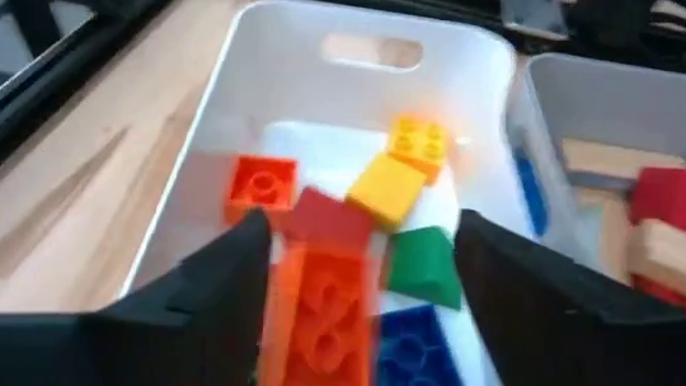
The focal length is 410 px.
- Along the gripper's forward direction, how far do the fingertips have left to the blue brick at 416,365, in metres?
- Something like 0.02 metres.
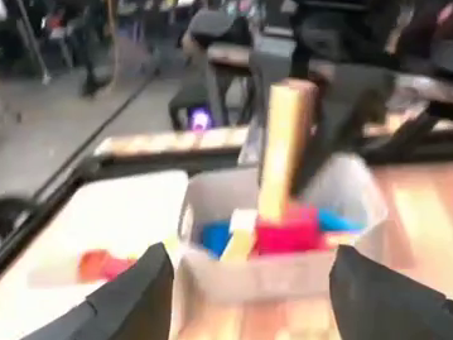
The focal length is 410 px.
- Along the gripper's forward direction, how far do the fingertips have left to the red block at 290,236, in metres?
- Something like 0.28 metres.
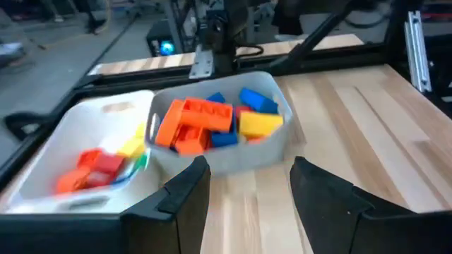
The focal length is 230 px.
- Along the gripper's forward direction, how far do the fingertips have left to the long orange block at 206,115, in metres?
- Something like 0.19 metres.
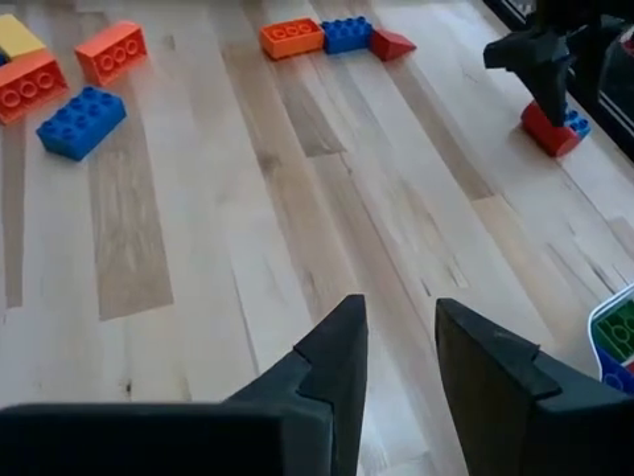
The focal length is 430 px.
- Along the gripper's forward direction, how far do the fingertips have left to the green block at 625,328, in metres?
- Something like 0.18 metres.
